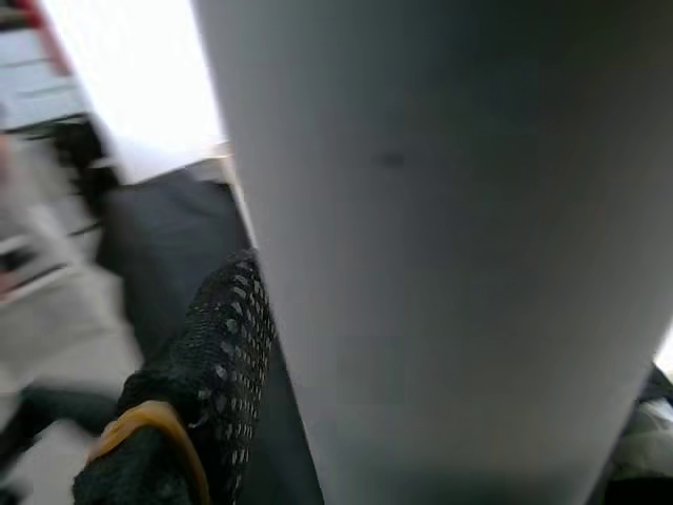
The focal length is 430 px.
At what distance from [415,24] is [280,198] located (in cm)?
2.3

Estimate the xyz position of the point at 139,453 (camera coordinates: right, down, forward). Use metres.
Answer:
(-0.026, 0.026, 0.054)

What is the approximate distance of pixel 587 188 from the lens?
0.042 m

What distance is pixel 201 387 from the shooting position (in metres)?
0.057

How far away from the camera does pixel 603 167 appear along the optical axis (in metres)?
0.041

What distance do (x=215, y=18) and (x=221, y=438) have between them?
52mm

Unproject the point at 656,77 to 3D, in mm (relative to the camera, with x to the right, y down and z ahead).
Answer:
(30, -16, 39)

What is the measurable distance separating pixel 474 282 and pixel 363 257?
0.013m

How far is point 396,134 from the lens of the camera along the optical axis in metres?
0.041

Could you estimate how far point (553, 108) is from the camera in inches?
1.50

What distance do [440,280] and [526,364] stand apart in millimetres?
18

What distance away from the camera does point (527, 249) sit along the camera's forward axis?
4.4 centimetres

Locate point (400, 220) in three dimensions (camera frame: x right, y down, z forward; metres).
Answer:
(0.007, -0.003, 0.044)

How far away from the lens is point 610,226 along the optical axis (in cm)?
4.4

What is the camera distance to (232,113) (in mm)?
48

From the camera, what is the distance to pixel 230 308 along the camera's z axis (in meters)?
0.068

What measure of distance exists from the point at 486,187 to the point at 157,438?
0.166 feet
